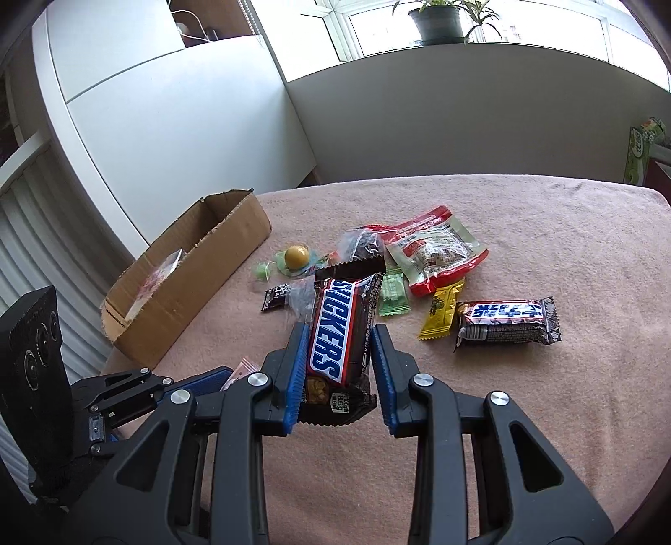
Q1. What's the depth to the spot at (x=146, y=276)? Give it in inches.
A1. 13.2 in.

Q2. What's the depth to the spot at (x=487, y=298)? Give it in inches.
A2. 6.8 in.

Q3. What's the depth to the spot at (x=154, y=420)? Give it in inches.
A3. 2.0 in.

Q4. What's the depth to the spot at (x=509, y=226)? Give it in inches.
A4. 8.3 in.

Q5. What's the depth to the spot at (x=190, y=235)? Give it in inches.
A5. 15.4 in.

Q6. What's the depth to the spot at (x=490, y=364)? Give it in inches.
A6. 5.3 in.

